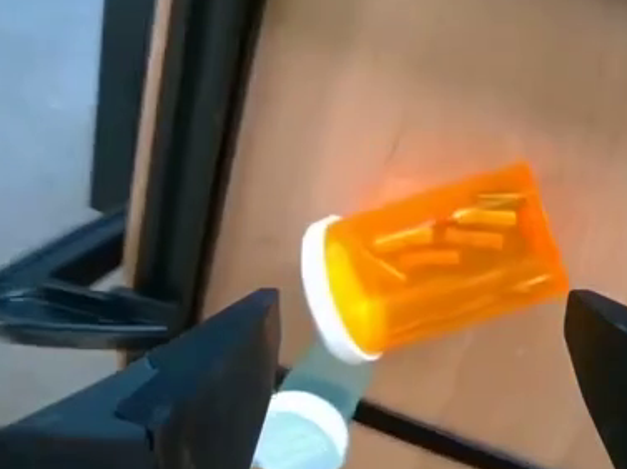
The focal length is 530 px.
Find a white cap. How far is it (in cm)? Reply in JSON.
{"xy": [303, 443], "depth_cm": 14.4}
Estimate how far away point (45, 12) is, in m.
1.091
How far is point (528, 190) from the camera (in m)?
0.163
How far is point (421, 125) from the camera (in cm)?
16.6
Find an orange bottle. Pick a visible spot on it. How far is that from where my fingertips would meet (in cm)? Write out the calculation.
Where the fingertips would meet: pixel (431, 304), depth ~ 10.9 cm
Orange bottle: pixel (436, 261), depth ~ 17.3 cm
Forward = object depth - fingertip depth = 17.3 - 10.9 = 6.4 cm
Right of the fingertips ~ 0.8 cm
Down from the fingertips ~ -0.3 cm
Straight-line distance = sqrt(forward**2 + right**2 + down**2) = sqrt(6.4**2 + 0.8**2 + (-0.3)**2) = 6.5 cm
